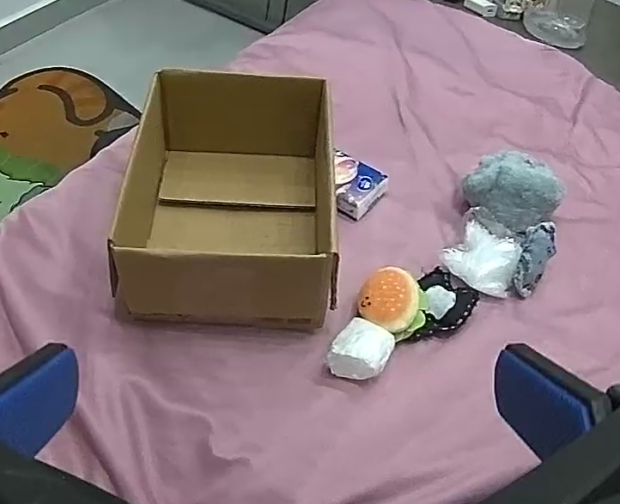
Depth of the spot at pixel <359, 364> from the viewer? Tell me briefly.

The z-distance from the camera to the spot at pixel <359, 364> is 45.2 cm.

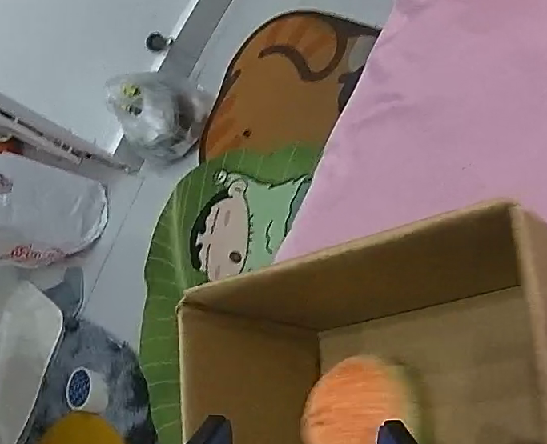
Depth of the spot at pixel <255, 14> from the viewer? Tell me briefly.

The z-distance from the camera to the spot at pixel <255, 14> is 127.7 cm.

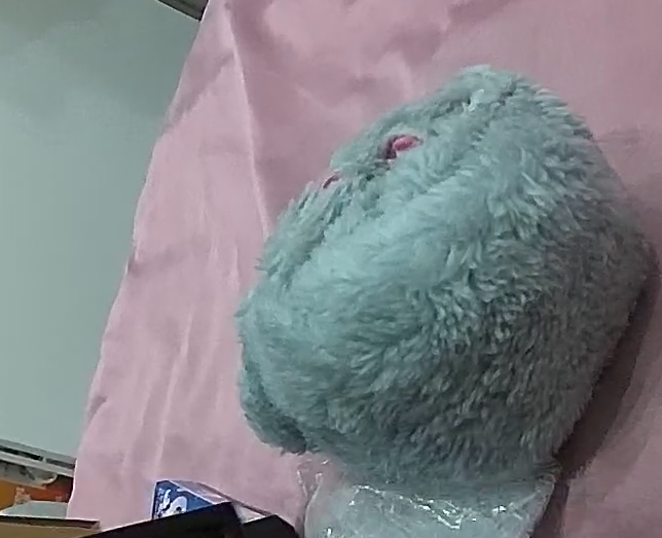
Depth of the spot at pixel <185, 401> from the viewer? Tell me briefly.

The z-distance from the camera to the spot at pixel <185, 401> is 33.2 cm.

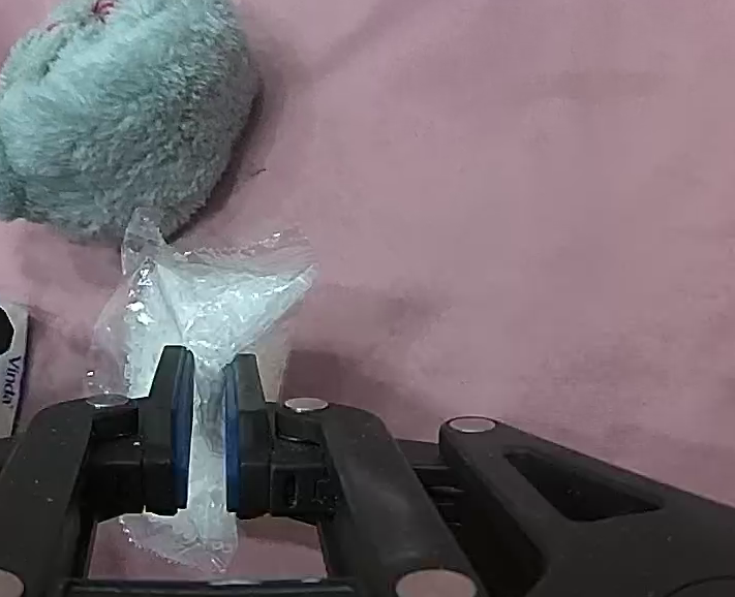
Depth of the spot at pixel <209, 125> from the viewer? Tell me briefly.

The z-distance from the camera to the spot at pixel <209, 125> is 21.2 cm.

